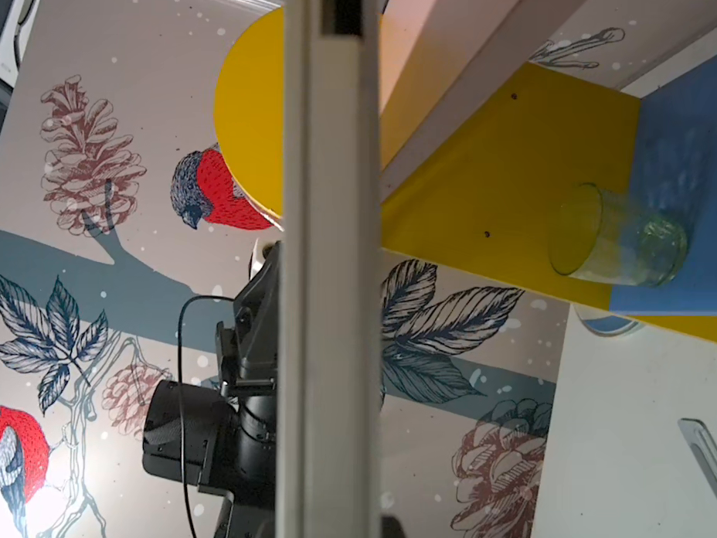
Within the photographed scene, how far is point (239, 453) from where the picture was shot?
1.427ft

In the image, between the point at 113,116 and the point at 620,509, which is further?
the point at 113,116

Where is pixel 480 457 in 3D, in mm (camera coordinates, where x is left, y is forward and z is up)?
(-197, 883, -289)

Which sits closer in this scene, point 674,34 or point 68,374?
point 674,34

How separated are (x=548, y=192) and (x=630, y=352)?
0.292 meters

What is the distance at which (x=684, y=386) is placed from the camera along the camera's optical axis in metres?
0.589

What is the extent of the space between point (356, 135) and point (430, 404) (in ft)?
2.797

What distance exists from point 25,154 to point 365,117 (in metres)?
0.935

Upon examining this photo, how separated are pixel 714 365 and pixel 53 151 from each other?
3.076 ft

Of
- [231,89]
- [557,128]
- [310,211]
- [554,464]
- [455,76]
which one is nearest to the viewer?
[310,211]

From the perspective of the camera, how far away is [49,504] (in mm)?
778

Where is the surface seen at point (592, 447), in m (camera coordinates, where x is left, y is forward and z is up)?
(-0.305, 0.716, -0.218)

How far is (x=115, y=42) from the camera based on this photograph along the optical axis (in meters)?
0.831

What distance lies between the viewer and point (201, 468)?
43.0 centimetres

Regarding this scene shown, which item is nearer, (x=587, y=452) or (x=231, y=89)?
(x=231, y=89)

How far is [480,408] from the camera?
889mm

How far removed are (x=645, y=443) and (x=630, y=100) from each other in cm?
36.1

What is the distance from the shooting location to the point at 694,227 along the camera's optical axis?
0.423 metres

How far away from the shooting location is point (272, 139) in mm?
461

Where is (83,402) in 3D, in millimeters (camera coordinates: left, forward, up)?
(435, 798, -194)

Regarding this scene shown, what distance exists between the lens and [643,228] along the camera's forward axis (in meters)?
0.417

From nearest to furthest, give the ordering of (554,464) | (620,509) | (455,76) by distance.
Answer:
(455,76) < (620,509) < (554,464)

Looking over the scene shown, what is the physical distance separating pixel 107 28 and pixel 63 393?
558 mm
